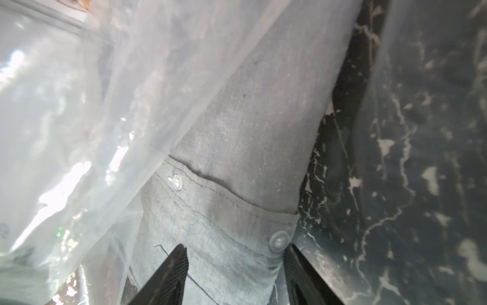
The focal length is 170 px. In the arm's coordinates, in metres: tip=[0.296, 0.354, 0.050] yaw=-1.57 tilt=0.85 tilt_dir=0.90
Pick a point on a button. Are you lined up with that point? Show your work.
Button: pixel (279, 240)
Where the gripper would land if lowered straight down: (243, 248)
Error right in the image ≈ 0.019 m
Error up in the image ≈ 0.008 m
Image right, in the arm's axes = (cos(yaw), sin(yaw)) = (cos(-1.57), sin(-1.57)) = (0.001, -1.000)
Image up, in the arm's axes = (-sin(yaw), cos(yaw)) = (1.000, 0.001)
Move = error right · image right + error up · image up = 0.019 · (0.001, -1.000) + 0.008 · (1.000, 0.001) = (0.008, -0.019) m
Goal = tip + move = (0.296, 0.354) + (0.008, -0.019) = (0.304, 0.335) m
Length of the move = √(0.008² + (-0.019)²) = 0.021 m
Lined up (within 0.02 m)? 0.021 ≥ 0.02, so no
